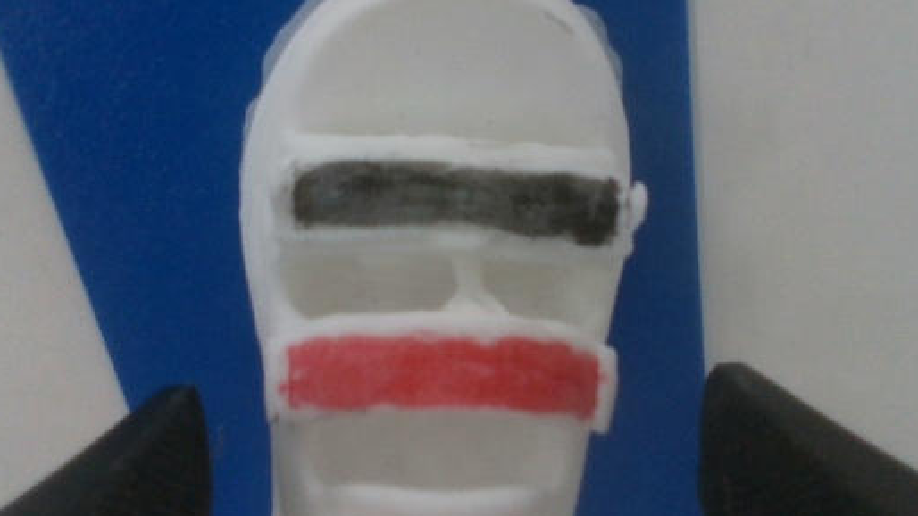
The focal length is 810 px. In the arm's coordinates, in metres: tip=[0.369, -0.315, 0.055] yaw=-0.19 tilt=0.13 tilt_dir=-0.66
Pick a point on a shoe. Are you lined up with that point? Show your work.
Shoe: at (442, 286)
Going straight down, the gripper lands at: (463, 444)
Gap right in the picture ≈ -0.004 m
Gap up in the picture ≈ 0.031 m
Picture right, in the arm's axes = (cos(yaw), sin(yaw)) = (cos(-0.19), sin(-0.19)) = (0.982, -0.189)
Picture up, in the arm's axes = (-sin(yaw), cos(yaw)) = (0.189, 0.982)
Move = gap right × picture right + gap up × picture up = -0.004 × (0.982, -0.189) + 0.031 × (0.189, 0.982) = (0.002, 0.031) m
Goal = tip + move = (0.369, -0.315) + (0.002, 0.031) = (0.371, -0.284) m
Distance to move = √(0.002² + 0.031²) = 0.031 m
Lined up (within 0.02 m)? 0.031 ≥ 0.02, so no
